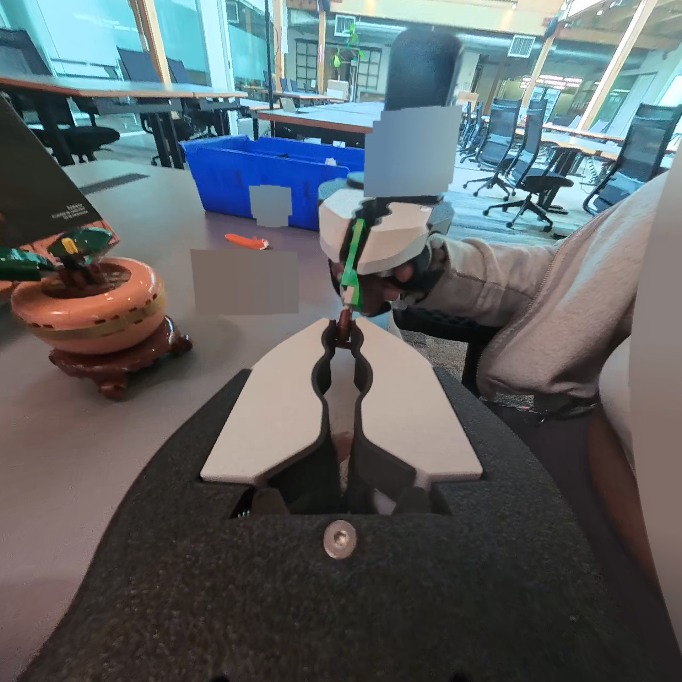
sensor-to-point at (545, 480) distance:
6.2 centimetres
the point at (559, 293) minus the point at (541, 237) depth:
-249.7 centimetres
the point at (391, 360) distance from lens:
9.8 centimetres
